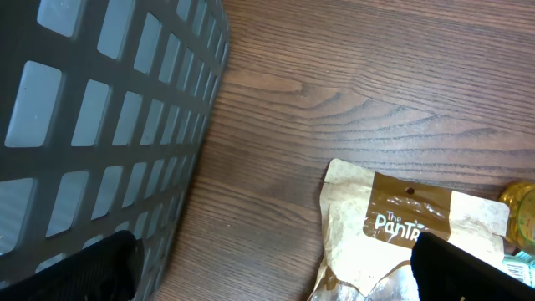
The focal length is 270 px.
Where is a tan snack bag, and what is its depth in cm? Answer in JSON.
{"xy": [379, 208], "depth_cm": 24.0}
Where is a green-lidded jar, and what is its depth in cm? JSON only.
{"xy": [517, 196], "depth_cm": 23.1}
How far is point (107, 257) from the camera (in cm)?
7.7
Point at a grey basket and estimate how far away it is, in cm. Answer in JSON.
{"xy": [112, 63], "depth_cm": 11.2}
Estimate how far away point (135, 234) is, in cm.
19.0
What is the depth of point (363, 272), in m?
0.234
